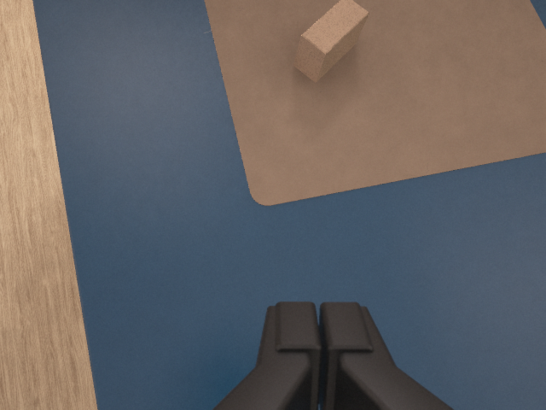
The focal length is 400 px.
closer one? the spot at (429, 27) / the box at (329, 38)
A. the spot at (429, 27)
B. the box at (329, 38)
B
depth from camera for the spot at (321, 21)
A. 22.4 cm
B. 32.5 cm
B
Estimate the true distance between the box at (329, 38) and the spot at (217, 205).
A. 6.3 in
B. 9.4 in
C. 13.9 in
A
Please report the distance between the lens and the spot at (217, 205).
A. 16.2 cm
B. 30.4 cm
B
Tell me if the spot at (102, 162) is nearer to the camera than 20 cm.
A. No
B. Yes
A
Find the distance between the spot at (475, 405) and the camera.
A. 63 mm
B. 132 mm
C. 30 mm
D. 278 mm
D
